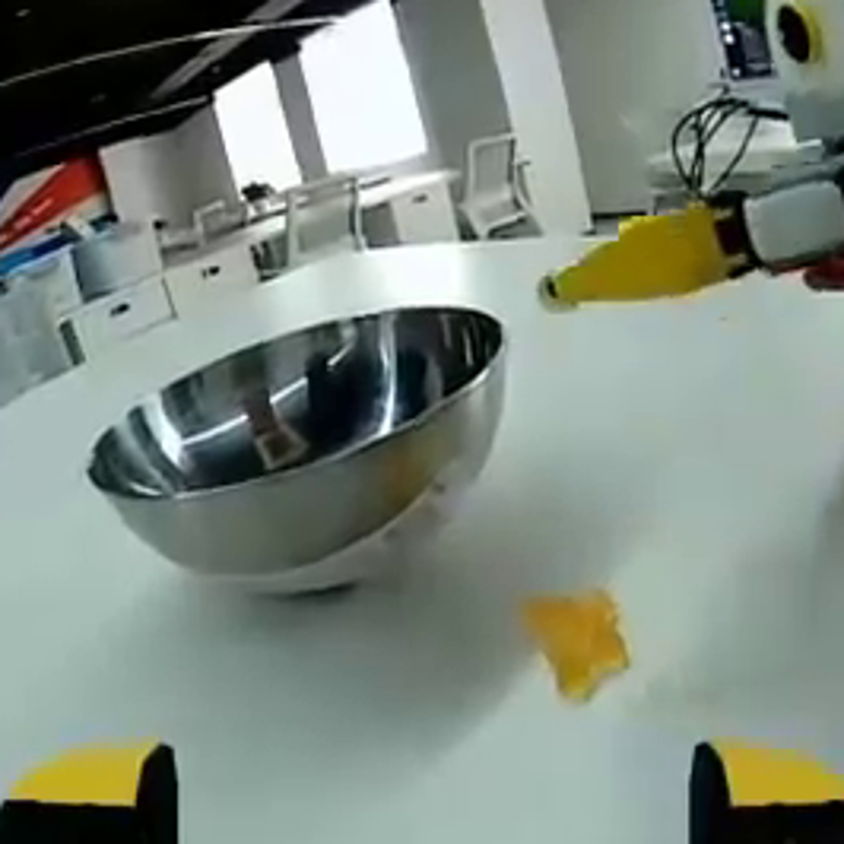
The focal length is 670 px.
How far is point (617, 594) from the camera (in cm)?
25.9
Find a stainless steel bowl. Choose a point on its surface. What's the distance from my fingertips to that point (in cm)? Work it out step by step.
Where the fingertips would meet: at (424, 690), depth ≈ 12.4 cm
Stainless steel bowl: at (283, 417), depth ≈ 36.9 cm
Ahead = object depth − fingertip depth = 36.9 − 12.4 = 24.5 cm
Right of the fingertips ≈ -8.3 cm
Down from the fingertips ≈ -5.9 cm
Distance = √(ahead² + right² + down²) = √(24.5² + (-8.3)² + (-5.9)²) = 26.5 cm
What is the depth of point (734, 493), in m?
0.299
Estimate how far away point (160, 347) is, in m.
0.956
